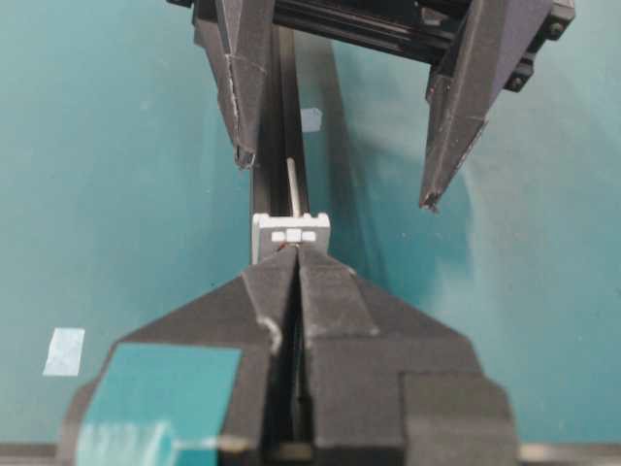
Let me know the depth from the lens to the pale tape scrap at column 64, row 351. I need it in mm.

Roughly 207 millimeters from the viewpoint.

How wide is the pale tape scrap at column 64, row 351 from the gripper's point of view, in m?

That'd be about 0.012 meters.

